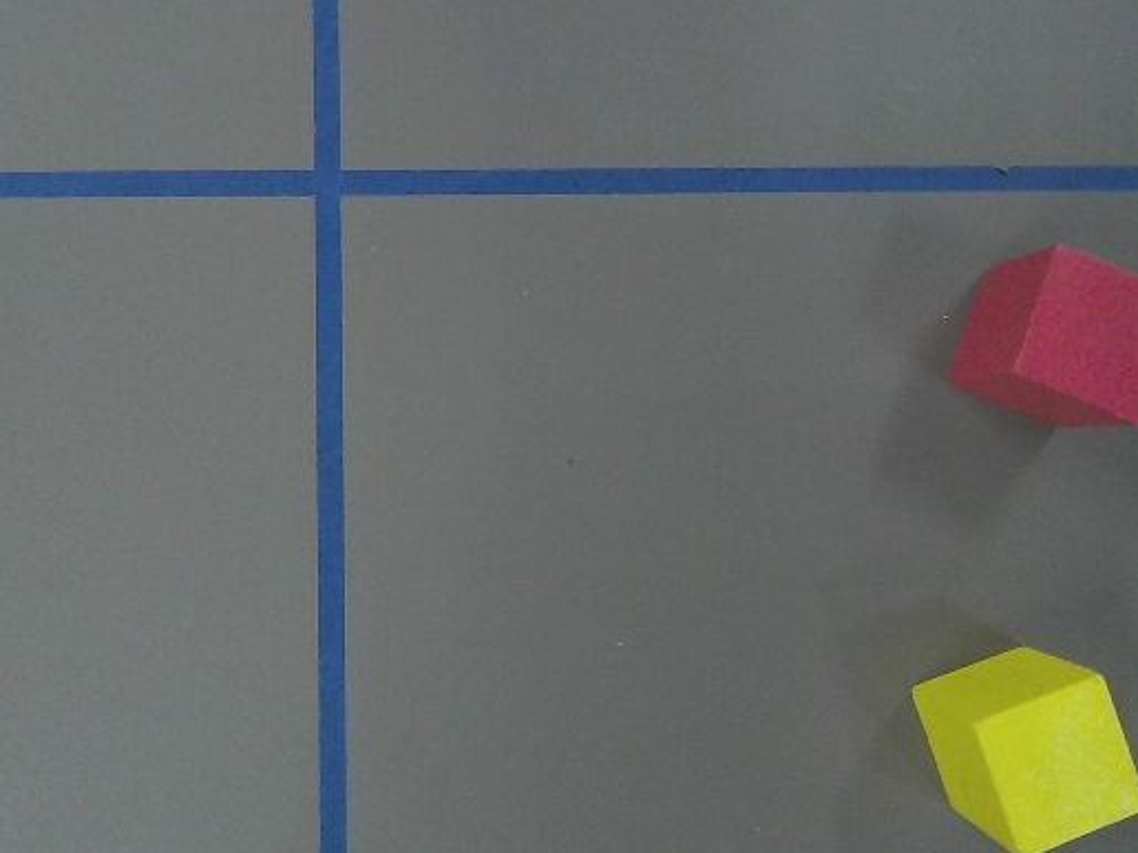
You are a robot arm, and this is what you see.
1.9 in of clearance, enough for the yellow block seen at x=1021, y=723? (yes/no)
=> No.
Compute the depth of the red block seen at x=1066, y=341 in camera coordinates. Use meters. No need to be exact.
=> Approximately 0.36 m.
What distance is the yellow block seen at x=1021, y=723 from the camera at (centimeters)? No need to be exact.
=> Approximately 35 cm.
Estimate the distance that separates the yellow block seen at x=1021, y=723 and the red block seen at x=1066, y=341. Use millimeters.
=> Approximately 132 mm.
